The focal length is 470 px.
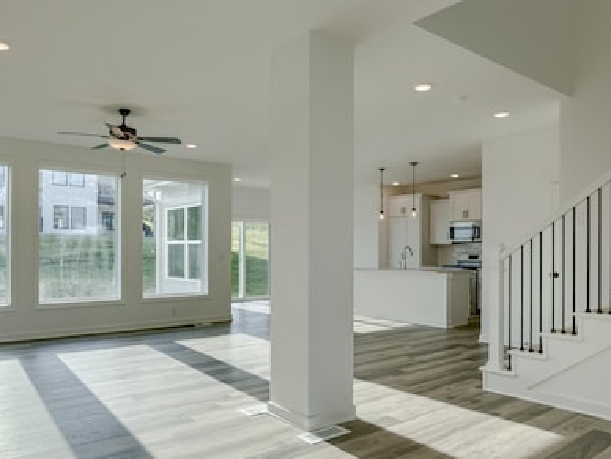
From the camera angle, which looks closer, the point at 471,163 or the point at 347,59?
the point at 347,59

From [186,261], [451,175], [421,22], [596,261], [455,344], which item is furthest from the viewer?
[451,175]

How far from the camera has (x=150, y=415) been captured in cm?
343

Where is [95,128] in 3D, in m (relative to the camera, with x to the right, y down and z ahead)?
(-2.75, -1.31, 6.04)

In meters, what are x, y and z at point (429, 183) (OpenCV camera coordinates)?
(2.86, -1.05, 11.42)

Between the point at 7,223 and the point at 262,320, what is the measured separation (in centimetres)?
437

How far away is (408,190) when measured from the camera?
11.9m

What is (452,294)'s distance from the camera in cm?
782

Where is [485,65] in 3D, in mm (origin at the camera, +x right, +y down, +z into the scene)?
(1516, -1384, 4237)

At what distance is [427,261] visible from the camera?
11129 millimetres

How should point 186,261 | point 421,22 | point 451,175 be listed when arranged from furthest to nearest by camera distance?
point 451,175
point 186,261
point 421,22

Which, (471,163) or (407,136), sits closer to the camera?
(407,136)

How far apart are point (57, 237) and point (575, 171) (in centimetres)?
668

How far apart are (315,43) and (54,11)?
1.77m

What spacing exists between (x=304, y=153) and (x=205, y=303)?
553 cm

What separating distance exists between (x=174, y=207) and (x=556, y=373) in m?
6.47

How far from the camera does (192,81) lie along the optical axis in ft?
14.6

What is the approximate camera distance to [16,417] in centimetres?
331

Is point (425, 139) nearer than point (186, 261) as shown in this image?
Yes

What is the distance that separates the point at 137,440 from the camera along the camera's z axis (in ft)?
9.74

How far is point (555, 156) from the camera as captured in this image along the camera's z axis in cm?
634

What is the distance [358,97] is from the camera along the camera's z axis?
4879 millimetres

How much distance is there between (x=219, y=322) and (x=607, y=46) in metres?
6.47
